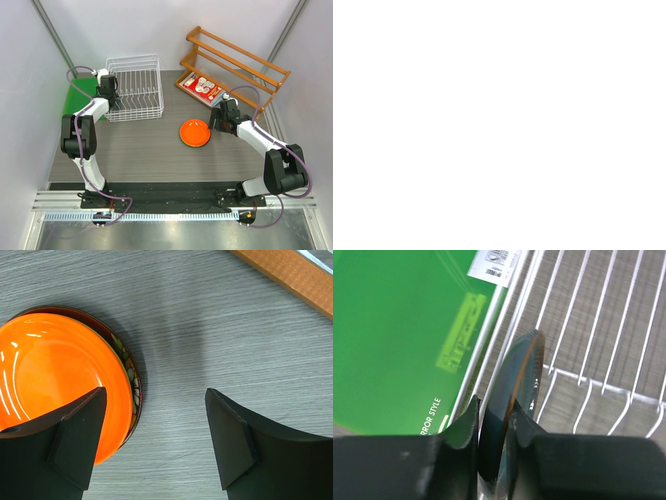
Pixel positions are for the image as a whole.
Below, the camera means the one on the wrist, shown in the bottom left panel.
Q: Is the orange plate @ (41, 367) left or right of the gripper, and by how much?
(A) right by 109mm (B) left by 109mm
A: B
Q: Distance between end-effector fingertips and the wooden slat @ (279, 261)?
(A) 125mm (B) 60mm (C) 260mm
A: A
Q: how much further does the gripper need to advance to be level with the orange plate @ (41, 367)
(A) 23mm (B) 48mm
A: B
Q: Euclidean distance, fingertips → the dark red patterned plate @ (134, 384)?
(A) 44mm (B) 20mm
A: A
